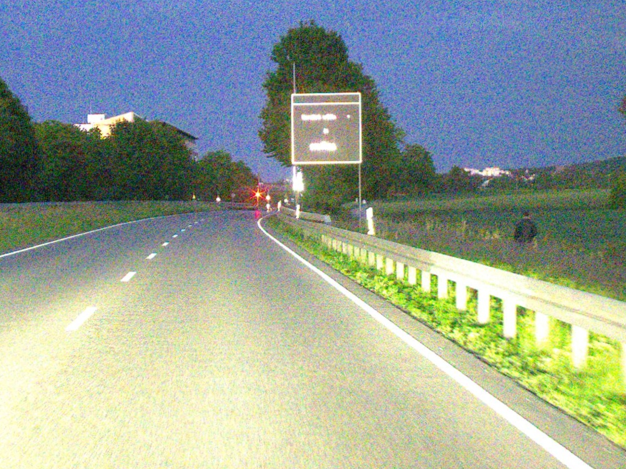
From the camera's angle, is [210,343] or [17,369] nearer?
[17,369]

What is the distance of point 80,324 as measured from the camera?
826 inches

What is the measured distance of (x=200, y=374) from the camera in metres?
15.6

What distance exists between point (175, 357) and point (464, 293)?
9.77 metres

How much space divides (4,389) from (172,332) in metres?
5.79

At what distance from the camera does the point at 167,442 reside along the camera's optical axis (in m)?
11.4

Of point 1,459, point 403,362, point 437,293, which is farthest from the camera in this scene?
point 437,293

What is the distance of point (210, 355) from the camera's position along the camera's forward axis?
17442mm

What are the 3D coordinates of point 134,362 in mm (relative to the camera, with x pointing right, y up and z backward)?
(-1586, -1131, -16663)

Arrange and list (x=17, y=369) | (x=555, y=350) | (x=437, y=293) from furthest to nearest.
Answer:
(x=437, y=293), (x=555, y=350), (x=17, y=369)

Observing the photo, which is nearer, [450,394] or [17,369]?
[450,394]

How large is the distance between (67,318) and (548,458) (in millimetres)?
11846

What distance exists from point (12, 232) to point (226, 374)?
3746cm

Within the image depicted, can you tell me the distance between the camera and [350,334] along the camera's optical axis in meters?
20.2

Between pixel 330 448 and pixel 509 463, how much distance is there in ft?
3.65

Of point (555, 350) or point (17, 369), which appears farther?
point (555, 350)

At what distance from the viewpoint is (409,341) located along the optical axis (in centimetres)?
1936

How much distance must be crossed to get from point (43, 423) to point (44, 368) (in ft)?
11.6

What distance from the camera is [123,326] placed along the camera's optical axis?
20971mm

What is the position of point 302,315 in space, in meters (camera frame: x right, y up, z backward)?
(-0.13, -0.99, -23.14)

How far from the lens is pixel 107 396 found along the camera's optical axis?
14.0m

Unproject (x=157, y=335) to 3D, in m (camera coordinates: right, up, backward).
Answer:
(-1.62, -1.05, -19.57)

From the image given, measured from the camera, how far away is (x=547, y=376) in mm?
16311
